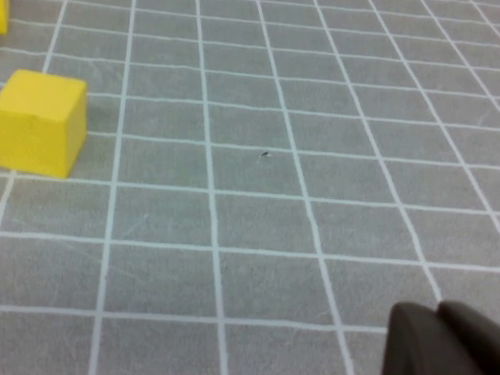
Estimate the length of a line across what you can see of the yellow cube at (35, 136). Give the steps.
Real size ~ 4.9 cm
Opposite edges: (29, 172), (46, 74)
Apparent size = sqrt((46 - 29)**2 + (172 - 74)**2) = 99 px
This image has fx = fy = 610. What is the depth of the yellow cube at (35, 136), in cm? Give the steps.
Depth = focal length * real size / apparent size = 610 * 4.9 / 99 = 30.2 cm
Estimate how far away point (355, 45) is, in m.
0.449
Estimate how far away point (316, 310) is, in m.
0.257
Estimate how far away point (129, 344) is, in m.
0.234
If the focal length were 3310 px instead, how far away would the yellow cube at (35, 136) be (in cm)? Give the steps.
Depth = focal length * real size / apparent size = 3310 * 4.9 / 99 = 163.8 cm
